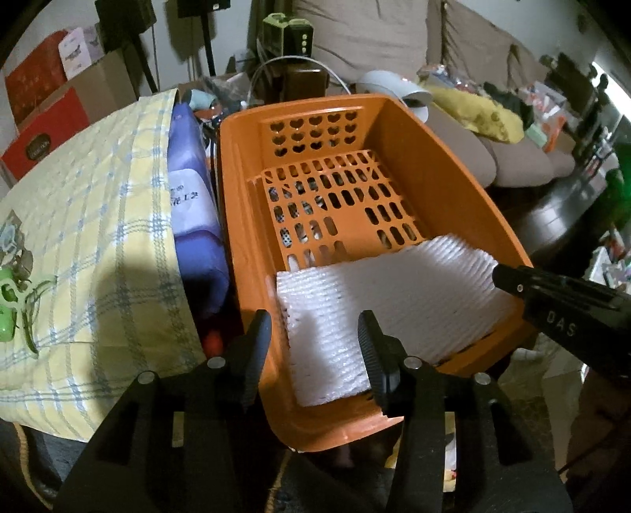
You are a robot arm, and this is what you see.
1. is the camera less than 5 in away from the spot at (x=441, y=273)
No.
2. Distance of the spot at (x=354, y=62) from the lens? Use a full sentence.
From the lens, the spot at (x=354, y=62) is about 22.6 in away.
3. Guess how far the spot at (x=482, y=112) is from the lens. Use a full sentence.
Seen from the camera, the spot at (x=482, y=112) lies at a depth of 21.5 in.
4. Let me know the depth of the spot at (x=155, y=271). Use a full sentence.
The estimated depth of the spot at (x=155, y=271) from the camera is 4.8 in.
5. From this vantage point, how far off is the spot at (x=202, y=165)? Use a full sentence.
The camera's distance to the spot at (x=202, y=165) comes out to 8.3 in.
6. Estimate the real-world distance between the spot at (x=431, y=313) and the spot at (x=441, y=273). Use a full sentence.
The spot at (x=441, y=273) lies at a distance from the spot at (x=431, y=313) of about 1.8 in.
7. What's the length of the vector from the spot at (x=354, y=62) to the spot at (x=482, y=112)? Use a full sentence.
The spot at (x=482, y=112) lies at a distance from the spot at (x=354, y=62) of about 17.3 in.
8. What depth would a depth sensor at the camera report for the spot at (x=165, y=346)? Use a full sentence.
As far as I can tell, the spot at (x=165, y=346) is 4.1 in from the camera.
